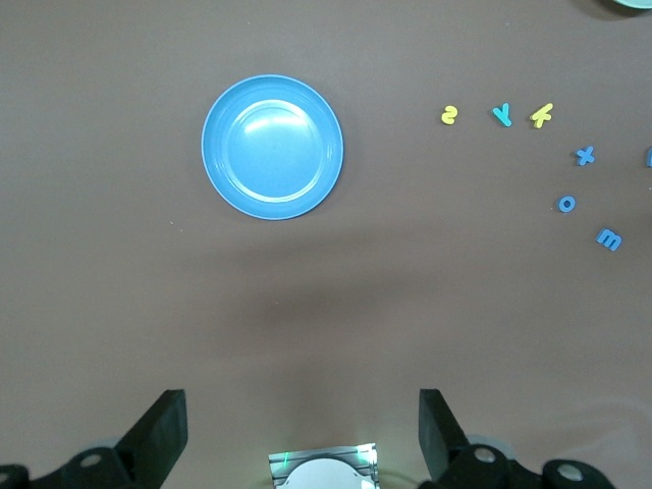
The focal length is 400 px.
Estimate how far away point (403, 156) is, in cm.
58.4
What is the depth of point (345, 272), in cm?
62.6
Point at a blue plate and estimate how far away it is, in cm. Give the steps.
Pixel: (272, 145)
Endpoints: (221, 95), (323, 198)
Span in pixels = sqrt((323 - 221)**2 + (198 - 95)**2) = 145 px
Physical span ~ 19.8 cm
Depth = focal length * physical span / span in pixels = 400 * 19.8 / 145 = 54.6 cm
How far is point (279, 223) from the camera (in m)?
0.60
